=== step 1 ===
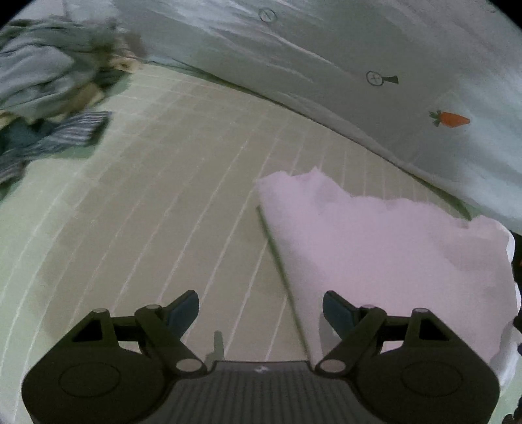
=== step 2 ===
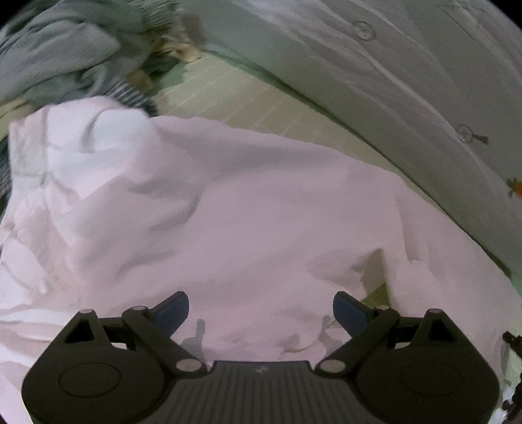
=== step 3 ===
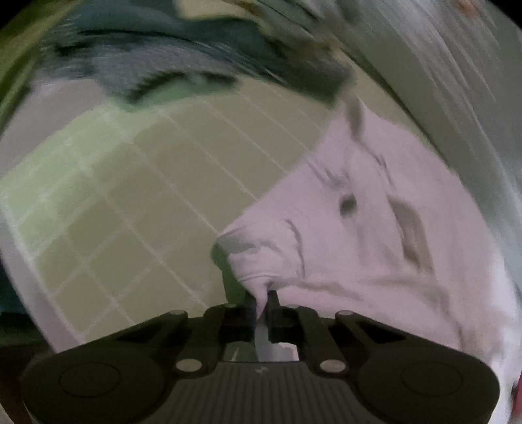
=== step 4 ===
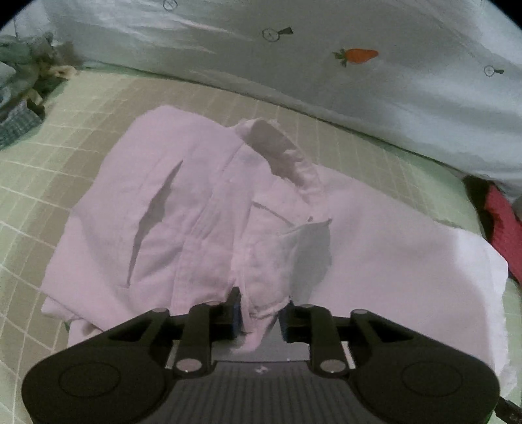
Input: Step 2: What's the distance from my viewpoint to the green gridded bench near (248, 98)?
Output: 33 cm.
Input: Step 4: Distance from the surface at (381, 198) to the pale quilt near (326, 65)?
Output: 23 cm.
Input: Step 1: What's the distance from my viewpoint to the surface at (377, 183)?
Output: 36 cm.
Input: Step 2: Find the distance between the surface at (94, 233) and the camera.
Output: 21 cm.
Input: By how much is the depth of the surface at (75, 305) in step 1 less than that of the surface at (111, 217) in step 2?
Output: 4 cm.
